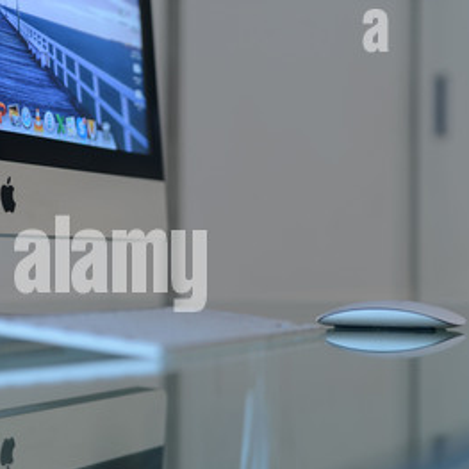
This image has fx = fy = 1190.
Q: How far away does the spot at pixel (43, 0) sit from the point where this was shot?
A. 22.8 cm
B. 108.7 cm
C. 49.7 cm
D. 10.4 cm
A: B.
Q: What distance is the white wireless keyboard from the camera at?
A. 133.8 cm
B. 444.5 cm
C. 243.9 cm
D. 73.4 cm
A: D.
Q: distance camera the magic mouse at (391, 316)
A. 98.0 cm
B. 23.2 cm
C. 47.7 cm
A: A.
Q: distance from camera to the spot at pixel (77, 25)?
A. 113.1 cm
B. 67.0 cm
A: A.
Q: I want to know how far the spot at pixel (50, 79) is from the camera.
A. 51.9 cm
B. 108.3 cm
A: B.
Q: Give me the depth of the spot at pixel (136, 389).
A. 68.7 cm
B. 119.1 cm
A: A.
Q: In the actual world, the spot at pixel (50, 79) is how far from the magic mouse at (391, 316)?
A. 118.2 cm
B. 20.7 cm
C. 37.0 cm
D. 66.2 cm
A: C.
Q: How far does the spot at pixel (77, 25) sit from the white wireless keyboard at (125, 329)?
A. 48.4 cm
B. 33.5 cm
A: A.
